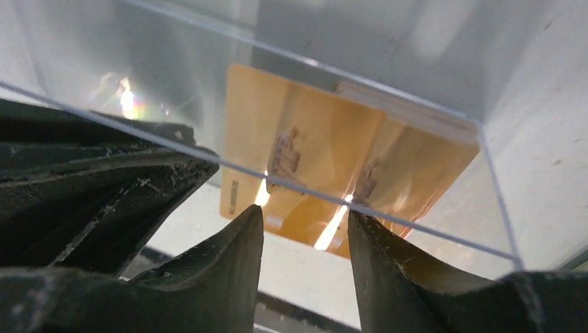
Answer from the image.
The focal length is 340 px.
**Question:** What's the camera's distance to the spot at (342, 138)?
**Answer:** The camera is 0.129 m from the spot at (342, 138).

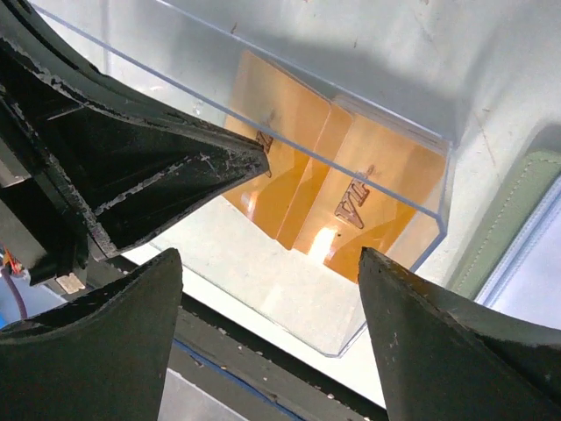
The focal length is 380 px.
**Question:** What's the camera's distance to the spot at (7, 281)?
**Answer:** The camera is 0.478 m from the spot at (7, 281).

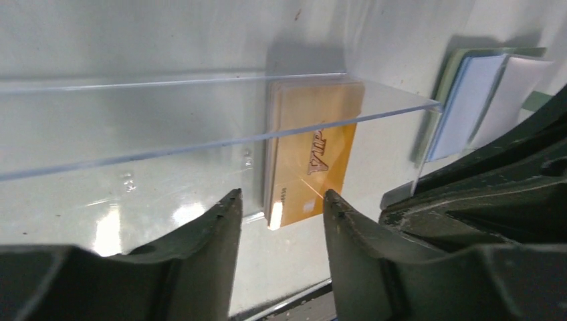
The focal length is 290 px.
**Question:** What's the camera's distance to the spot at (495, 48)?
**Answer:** The camera is 0.244 m from the spot at (495, 48).

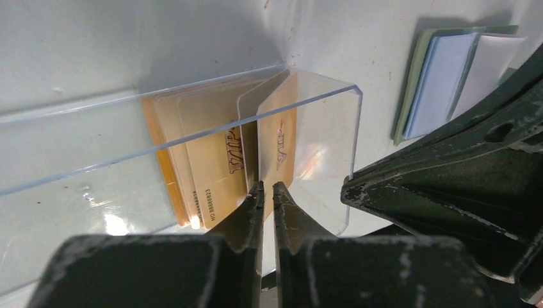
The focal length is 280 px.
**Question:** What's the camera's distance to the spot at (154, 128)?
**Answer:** The camera is 0.145 m from the spot at (154, 128).

